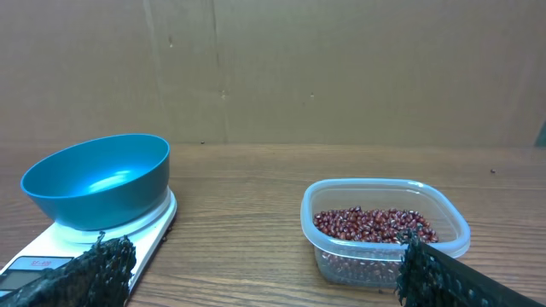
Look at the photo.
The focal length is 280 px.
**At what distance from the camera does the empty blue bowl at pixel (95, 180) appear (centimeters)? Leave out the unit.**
40.9

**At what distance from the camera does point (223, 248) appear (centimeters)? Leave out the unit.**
34.7

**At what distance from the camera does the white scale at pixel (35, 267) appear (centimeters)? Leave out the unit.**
30.3

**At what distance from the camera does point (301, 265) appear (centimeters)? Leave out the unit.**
31.8

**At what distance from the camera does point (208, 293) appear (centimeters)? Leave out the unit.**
28.9

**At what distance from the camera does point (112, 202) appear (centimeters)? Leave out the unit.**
30.2

